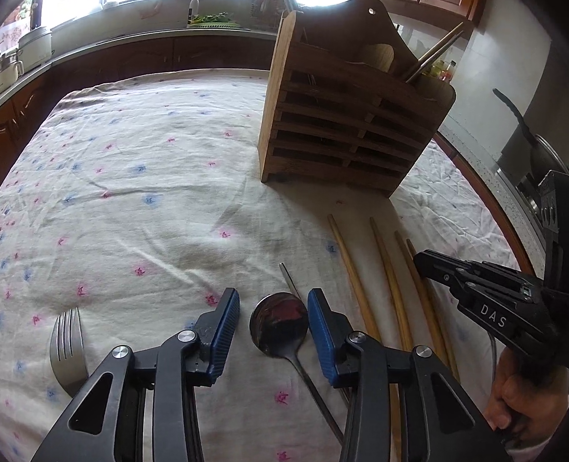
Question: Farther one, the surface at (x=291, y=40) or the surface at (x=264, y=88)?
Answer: the surface at (x=264, y=88)

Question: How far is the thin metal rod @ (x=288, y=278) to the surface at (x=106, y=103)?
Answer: 36.2 cm

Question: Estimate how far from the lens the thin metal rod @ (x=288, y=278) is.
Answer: 14.1 cm

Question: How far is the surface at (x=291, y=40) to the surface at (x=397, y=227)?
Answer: 18.0 cm

